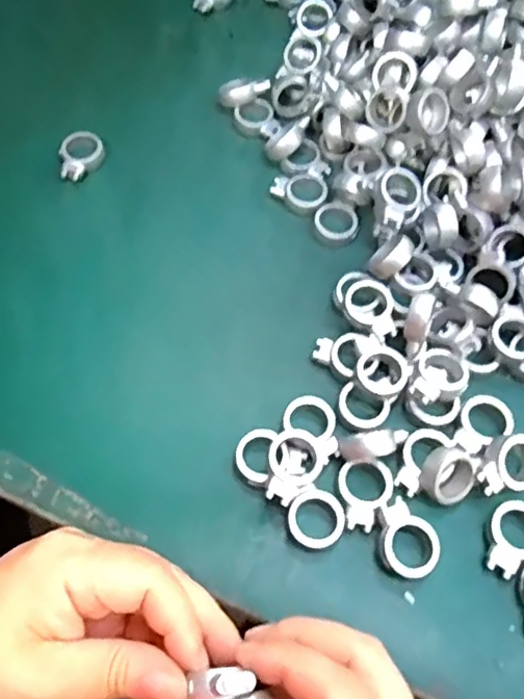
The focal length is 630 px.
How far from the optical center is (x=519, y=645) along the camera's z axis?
28.3cm

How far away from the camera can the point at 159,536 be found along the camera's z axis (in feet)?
0.977

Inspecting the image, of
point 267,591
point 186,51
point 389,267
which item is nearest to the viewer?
point 267,591

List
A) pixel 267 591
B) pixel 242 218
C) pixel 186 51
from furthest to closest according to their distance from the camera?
1. pixel 186 51
2. pixel 242 218
3. pixel 267 591

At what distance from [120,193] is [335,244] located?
0.137m

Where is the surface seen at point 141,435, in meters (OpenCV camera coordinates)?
(-0.060, 0.043, 0.317)

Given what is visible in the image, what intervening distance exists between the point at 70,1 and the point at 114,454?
13.76 inches

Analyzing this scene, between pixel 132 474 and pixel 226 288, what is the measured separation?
0.119m

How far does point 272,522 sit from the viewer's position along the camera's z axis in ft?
0.991

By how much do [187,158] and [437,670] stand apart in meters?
0.316

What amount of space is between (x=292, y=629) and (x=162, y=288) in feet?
0.641

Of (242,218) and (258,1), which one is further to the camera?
(258,1)

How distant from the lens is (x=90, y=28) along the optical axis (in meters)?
0.448

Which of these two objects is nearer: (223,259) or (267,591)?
(267,591)

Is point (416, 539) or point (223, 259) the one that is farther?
point (223, 259)

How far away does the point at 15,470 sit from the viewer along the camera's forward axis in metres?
0.308

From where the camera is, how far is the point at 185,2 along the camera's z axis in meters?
0.460

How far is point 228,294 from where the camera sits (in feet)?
1.192

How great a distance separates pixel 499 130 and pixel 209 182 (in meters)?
0.174

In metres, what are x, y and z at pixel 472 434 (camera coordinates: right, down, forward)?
(0.105, 0.042, 0.318)

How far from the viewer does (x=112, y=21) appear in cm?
45.5

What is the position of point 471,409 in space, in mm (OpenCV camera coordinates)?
(106, 30, 323)

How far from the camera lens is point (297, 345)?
0.347 meters
